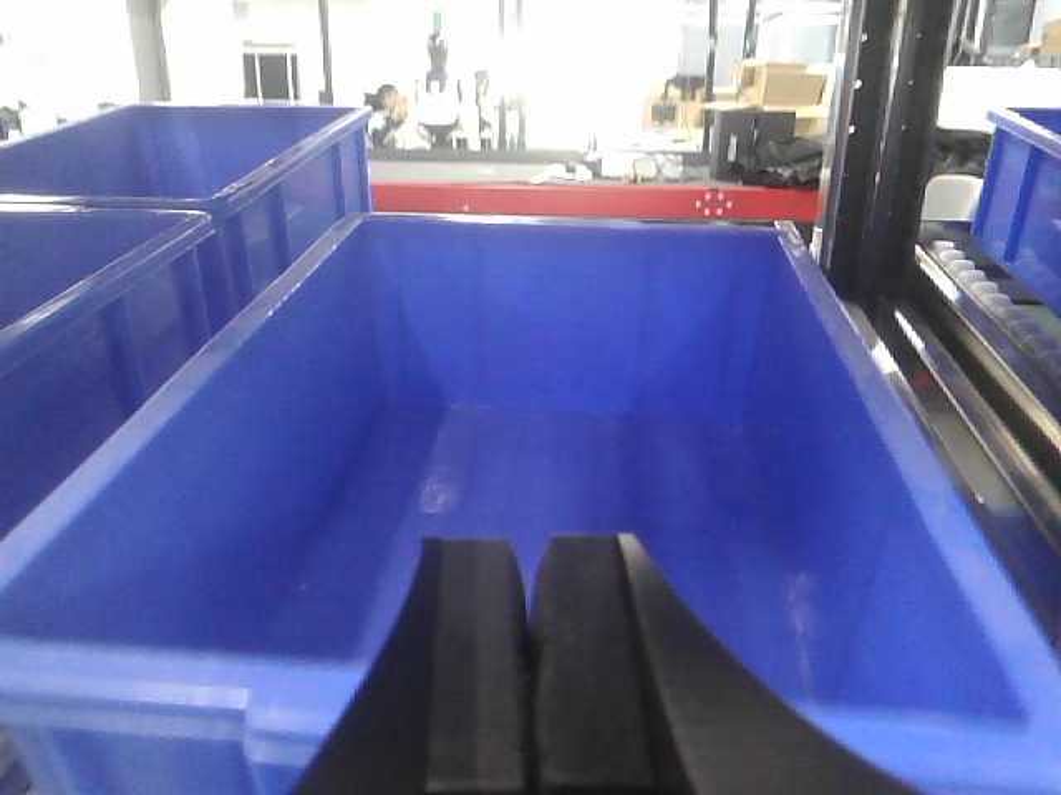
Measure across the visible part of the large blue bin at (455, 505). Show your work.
True size ≈ 36.9 cm
Endpoints: (43, 505), (962, 505)
Size in pixels = 962 − 43 = 919 px
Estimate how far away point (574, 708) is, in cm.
8.0
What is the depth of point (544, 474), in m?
0.63
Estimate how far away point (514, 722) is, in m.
0.08
